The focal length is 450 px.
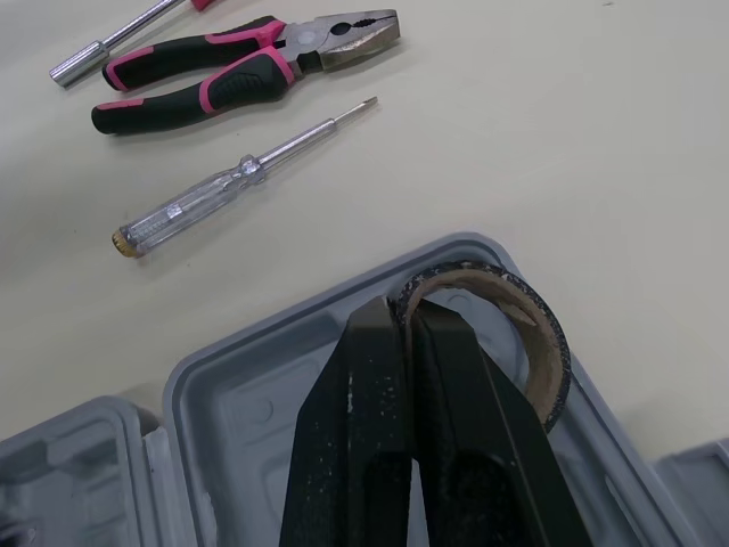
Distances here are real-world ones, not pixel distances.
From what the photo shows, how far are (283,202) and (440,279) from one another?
11.0 cm

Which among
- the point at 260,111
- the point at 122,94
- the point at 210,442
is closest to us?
the point at 210,442

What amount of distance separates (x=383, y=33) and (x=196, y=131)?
10.0cm

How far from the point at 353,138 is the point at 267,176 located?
0.136 ft

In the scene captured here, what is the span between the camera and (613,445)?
11.1 cm

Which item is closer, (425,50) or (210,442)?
(210,442)

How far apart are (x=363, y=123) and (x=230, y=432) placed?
0.448 ft

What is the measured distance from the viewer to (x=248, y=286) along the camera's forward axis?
17.6cm

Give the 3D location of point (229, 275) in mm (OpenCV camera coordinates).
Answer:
(-55, -1, 180)

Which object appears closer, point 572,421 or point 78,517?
point 572,421

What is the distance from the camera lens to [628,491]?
0.108m

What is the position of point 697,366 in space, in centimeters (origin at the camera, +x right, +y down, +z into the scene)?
(10.0, 2.7, 13.2)

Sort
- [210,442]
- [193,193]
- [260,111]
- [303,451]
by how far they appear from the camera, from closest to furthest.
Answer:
[303,451], [210,442], [193,193], [260,111]

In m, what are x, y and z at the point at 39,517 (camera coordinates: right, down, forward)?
(-0.111, 0.082, 0.151)

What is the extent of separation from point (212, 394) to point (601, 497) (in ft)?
0.396

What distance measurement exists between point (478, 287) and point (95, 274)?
0.554 ft

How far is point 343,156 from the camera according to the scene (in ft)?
0.628

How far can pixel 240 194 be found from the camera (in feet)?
0.638

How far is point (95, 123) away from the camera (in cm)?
21.6

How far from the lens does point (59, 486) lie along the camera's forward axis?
0.154m

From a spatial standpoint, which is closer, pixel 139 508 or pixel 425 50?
pixel 139 508

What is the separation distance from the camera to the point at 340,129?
0.198 m

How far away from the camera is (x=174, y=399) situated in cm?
14.0
